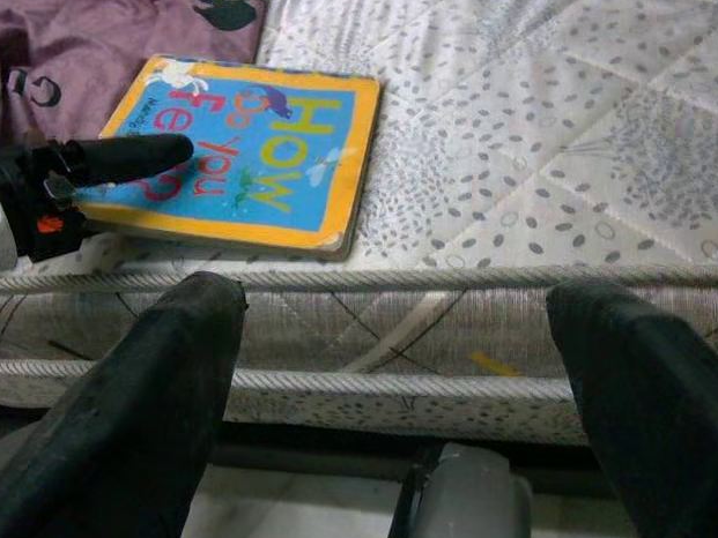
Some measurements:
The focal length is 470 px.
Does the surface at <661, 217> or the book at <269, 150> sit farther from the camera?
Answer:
The book at <269, 150>.
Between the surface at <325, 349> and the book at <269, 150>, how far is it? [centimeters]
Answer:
14.8 cm.
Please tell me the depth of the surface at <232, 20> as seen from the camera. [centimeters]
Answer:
44.3 cm.
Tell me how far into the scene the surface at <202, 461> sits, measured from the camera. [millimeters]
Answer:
78 mm.
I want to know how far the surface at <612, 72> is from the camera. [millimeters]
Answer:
319 mm.
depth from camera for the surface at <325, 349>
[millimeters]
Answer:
289 mm.
